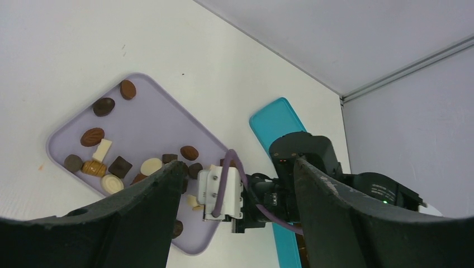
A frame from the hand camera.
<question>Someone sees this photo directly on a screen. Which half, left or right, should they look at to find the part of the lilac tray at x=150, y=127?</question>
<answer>left</answer>
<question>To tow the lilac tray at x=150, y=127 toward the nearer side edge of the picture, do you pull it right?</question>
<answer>no</answer>
